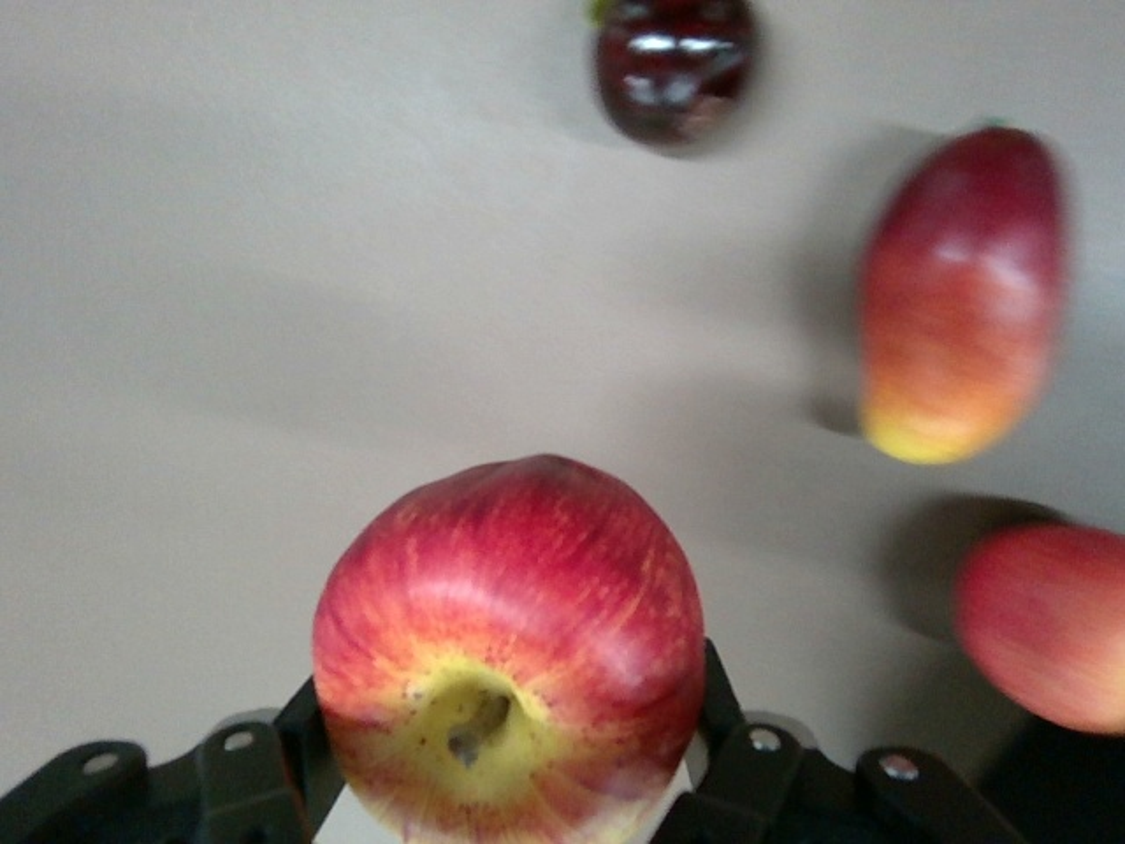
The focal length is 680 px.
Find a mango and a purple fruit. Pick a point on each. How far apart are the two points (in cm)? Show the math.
Mango: pixel (962, 291), depth ≈ 22.5 cm
Purple fruit: pixel (675, 64), depth ≈ 23.1 cm
Difference in the image plane ≈ 12.3 cm
Depth difference = 23.1 - 22.5 = 0.6 cm
Total distance = √(difference in the image plane² + depth difference²) = √(12.3² + 0.6²) = 12.3 cm
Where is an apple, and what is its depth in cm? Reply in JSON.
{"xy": [510, 651], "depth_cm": 10.4}
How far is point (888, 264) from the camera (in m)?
0.239
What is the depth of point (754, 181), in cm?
27.8
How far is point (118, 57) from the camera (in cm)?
31.0
